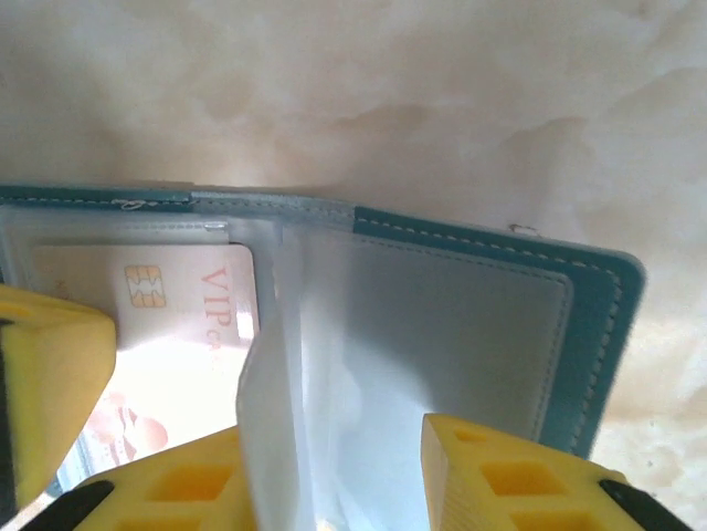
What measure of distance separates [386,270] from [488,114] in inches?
1.70

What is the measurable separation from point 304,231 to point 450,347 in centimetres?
4.4

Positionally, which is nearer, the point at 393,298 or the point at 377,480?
the point at 393,298

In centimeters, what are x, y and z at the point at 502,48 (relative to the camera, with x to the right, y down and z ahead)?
(3.3, -4.9, 9.5)

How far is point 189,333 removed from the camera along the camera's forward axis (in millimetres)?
109

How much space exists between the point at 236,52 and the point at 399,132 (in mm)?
40

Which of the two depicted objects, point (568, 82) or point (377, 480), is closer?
point (568, 82)

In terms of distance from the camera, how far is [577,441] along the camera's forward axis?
0.300ft

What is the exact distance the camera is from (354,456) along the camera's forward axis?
123 mm

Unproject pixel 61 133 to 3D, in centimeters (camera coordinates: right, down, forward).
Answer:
(-7.0, -3.3, 10.3)

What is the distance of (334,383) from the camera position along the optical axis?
0.383ft

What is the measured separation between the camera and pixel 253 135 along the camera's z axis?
0.337 feet

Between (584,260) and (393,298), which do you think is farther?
(393,298)

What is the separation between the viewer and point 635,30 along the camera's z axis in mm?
93

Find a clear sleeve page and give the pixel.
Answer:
[272, 388]

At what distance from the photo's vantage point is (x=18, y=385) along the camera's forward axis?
72mm

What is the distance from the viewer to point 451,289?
0.317 ft

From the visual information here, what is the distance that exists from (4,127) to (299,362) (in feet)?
0.300
